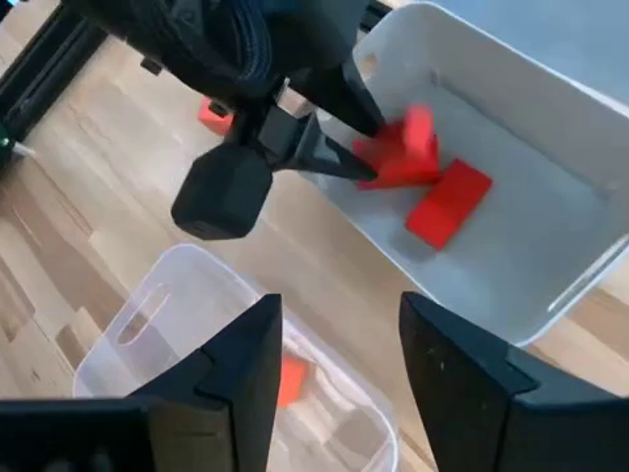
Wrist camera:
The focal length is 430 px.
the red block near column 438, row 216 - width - 3.2 cm
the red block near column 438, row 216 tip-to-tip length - 6.3 cm
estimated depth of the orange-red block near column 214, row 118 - 37.2 cm
